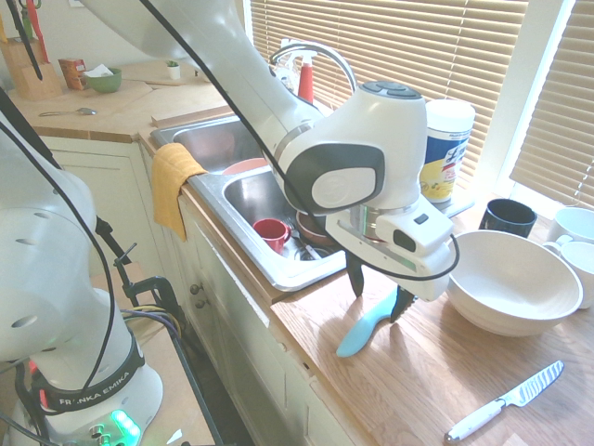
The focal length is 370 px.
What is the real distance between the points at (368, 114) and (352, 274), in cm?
29.5
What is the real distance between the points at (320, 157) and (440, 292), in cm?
23.8
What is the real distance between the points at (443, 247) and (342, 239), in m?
0.158
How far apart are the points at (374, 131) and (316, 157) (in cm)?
6.8
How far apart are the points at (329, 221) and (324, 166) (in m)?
0.211
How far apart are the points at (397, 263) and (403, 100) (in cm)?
21.1
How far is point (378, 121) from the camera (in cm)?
37.1
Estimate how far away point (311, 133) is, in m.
0.379
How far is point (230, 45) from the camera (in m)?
0.371
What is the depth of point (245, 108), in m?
0.433
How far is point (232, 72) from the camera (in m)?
0.399
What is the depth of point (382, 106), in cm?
36.7
